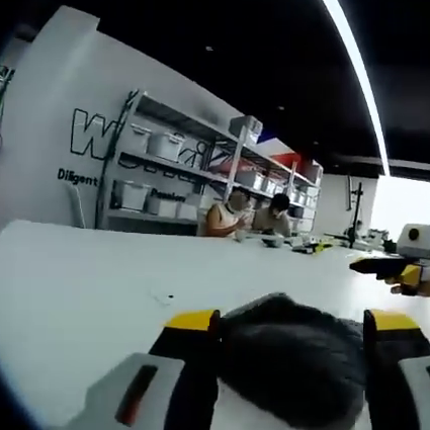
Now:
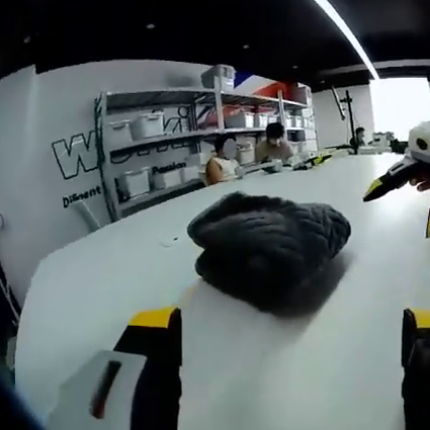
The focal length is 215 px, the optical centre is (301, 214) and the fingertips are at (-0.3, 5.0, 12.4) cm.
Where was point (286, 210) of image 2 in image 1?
[342, 334]
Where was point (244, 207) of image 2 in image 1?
[292, 318]
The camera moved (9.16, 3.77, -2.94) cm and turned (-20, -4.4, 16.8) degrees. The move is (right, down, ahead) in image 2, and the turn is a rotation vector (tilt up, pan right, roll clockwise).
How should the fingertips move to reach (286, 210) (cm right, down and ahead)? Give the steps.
Same point in image 1: (342, 334)
Lens distortion: too large to triangulate
Estimated depth ≈ 23.9 cm
Right of the camera = (x − centre x) × depth / focal length = (286 − 301) × 23.9 / 215 = -1.7 cm
Down from the camera = (y − centre y) × depth / focal length = (210 − 214) × 23.9 / 215 = -0.4 cm
From the fingertips = (right, down, depth) − fingertips = (-1.7, -0.4, 23.9) − (-0.3, 5.0, 12.4) = (-1.4, -5.4, 11.5) cm
Would closing now pinch that exact spot? no
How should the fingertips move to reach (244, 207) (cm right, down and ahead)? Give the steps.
Same point in image 1: (292, 318)
Lens distortion: noticeable, but triangulation still works here
Without the rotation = (292, 318) rotated by (20, 4.4, -16.8) degrees = (326, 233)
Shift in x = 326 − 244 = 82 px
Pixels from centre = 326 − 301 = 25 px
Depth = (focal length × move right − pixels from centre × move ahead) / shift = (215 × 9.16 − 25 × (-2.94)) / 82 = (1969.4 − (-73.5)) / 82 = 2042.9 / 82 = 24.9 cm
Right of the camera = (x − centre x) × depth / focal length = (244 − 301) × 24.9 / 215 = -6.6 cm
Down from the camera = (y − centre y) × depth / focal length = (207 − 214) × 24.9 / 215 = -0.8 cm
From the fingertips = (right, down, depth) − fingertips = (-6.6, -0.8, 24.9) − (-0.3, 5.0, 12.4) = (-6.3, -5.8, 12.5) cm
Would closing now pinch that exact spot? no
